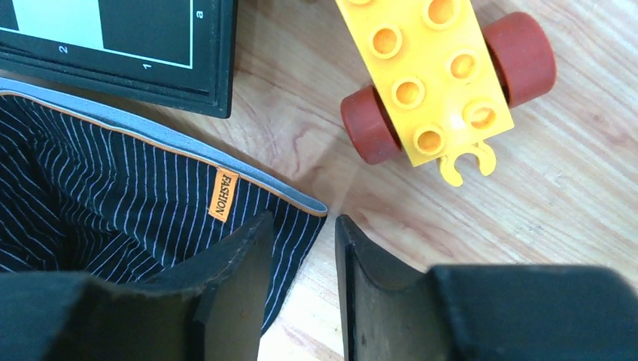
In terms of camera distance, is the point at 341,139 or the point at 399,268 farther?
the point at 341,139

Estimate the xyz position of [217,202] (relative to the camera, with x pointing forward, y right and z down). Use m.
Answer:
(0.155, -0.048, 0.012)

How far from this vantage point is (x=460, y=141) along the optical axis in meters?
0.100

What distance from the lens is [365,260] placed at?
0.086m

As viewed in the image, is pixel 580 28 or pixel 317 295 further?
pixel 317 295

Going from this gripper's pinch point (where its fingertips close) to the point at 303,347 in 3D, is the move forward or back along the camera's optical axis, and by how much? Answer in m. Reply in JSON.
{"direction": "forward", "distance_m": 0.042}

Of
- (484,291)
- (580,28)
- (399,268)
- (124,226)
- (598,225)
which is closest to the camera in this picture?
(484,291)

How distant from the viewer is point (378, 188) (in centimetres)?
14.2

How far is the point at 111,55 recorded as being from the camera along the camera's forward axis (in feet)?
0.391

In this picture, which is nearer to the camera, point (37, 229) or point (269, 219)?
point (269, 219)

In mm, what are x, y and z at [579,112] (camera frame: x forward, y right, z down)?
(114, 95, -24)

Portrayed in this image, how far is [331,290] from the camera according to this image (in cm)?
17.0

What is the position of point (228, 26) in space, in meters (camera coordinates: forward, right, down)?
(0.107, -0.029, -0.051)

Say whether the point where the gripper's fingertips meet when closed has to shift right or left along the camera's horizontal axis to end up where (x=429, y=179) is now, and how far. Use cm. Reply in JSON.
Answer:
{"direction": "right", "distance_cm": 5.4}

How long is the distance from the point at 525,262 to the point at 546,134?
0.191 ft

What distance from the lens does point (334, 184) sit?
14.5cm

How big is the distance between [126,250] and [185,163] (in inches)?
2.41

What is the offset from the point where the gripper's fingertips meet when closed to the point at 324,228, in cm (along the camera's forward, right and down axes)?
(0.6, 1.0, 0.6)

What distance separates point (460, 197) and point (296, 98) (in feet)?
0.264

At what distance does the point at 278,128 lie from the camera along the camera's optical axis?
0.140m

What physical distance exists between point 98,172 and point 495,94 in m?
0.174

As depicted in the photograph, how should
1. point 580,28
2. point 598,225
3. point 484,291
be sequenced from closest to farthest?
point 484,291, point 580,28, point 598,225

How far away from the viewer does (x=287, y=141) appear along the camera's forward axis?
0.141 metres

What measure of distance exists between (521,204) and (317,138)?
0.089 meters

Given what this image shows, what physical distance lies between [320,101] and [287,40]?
2.6 cm

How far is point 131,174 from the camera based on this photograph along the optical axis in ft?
0.510

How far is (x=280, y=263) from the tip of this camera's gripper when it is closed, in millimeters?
31
